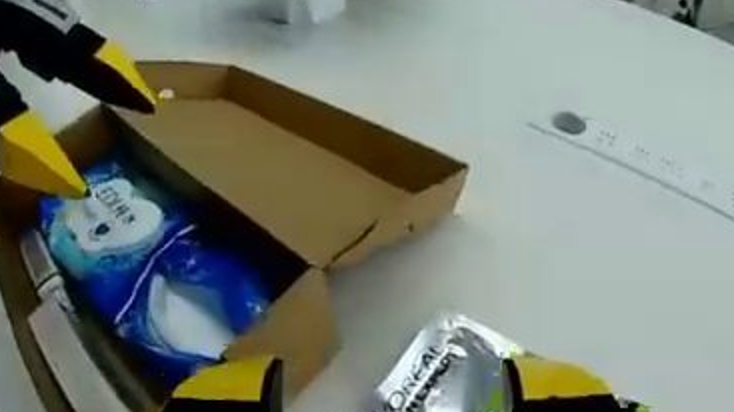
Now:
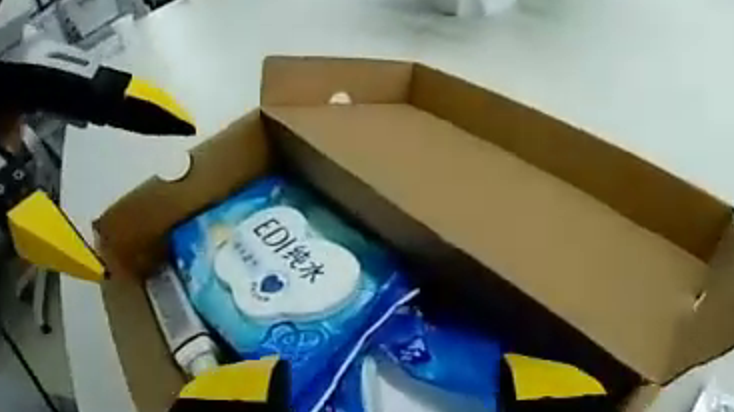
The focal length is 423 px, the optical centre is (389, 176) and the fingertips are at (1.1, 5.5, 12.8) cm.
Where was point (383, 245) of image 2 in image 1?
[179, 199]
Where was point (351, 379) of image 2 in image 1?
[144, 287]
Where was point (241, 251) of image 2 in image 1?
[85, 209]
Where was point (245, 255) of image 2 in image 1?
[88, 211]
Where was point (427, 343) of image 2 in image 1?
[197, 260]
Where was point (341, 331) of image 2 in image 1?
[144, 258]
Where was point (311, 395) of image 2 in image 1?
[120, 300]
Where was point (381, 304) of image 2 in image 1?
[168, 236]
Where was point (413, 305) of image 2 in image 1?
[192, 237]
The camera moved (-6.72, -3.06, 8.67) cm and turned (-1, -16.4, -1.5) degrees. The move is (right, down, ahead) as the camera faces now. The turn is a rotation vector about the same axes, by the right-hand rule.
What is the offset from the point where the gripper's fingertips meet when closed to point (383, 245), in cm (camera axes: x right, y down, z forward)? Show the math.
Same point in image 1: (179, 199)
Lens distortion: too large to triangulate
Estimated depth ≈ 23.3 cm
Right of the camera = (x - centre x) · depth / focal length = (383 - 389) · 23.3 / 423 = -0.3 cm
Down from the camera = (y - centre y) · depth / focal length = (245 - 176) · 23.3 / 423 = 3.8 cm
Offset = (right, down, depth) - fingertips = (-0.3, 3.8, 23.3) - (1.1, 5.5, 12.8) = (-1.4, -1.7, 10.5) cm
Between the fingers? no
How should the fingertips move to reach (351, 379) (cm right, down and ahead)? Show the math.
Same point in image 1: (144, 287)
Lens distortion: significant, but it mostly cancels in the depth
With the camera's turn undone = (144, 287) rotated by (1, 16.4, 1.5) degrees = (284, 263)
Disparity in y = 263 - 379 = -116 px
Pixels from centre = 263 - 176 = 87 px
Depth = (focal length · move down - pixels from centre · move ahead) / disparity = (423 · (-3.06) - 87 · 8.67) / (-116) = (-1294.38 - 754.29) / (-116) = -2048.67 / (-116) = 17.7 cm
Right of the camera ≈ -1.8 cm
Down from the camera ≈ 9.3 cm
Offset = (right, down, depth) - fingertips = (-1.8, 9.3, 17.7) - (1.1, 5.5, 12.8) = (-2.9, 3.8, 4.9) cm
Between the fingers? no
